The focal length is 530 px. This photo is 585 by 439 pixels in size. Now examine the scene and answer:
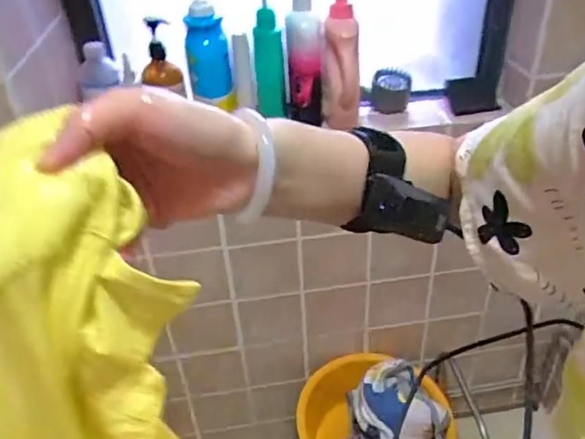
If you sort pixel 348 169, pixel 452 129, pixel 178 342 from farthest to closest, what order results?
1. pixel 178 342
2. pixel 452 129
3. pixel 348 169

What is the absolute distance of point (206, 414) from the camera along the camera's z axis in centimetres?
136.7

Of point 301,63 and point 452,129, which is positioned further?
point 452,129

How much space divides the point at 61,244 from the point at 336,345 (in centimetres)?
112.9

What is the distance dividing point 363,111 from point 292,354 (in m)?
0.619

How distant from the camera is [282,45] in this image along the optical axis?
2.920 feet

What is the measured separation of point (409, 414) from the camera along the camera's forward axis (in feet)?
3.737

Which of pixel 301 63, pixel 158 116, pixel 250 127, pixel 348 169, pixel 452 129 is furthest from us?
pixel 452 129

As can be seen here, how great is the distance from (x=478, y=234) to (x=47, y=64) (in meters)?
0.657

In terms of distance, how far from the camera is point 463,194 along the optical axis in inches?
14.94

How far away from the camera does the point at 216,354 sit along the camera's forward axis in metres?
1.263

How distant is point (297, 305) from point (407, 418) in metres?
0.339

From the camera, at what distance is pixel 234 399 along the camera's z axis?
1.363m

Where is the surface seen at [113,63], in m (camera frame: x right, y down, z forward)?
(-0.300, -0.262, 0.908)

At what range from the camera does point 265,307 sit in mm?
1204

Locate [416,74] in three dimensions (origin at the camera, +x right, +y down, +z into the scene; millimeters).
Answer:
(257, -302, 1099)

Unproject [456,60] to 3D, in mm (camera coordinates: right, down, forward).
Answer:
(358, -346, 1151)

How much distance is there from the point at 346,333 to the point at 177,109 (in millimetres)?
1093

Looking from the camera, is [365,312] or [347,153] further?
[365,312]

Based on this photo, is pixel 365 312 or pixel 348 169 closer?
pixel 348 169

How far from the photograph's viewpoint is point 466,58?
1159 mm

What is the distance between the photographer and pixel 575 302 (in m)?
0.340

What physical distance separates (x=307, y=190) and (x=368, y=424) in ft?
3.102
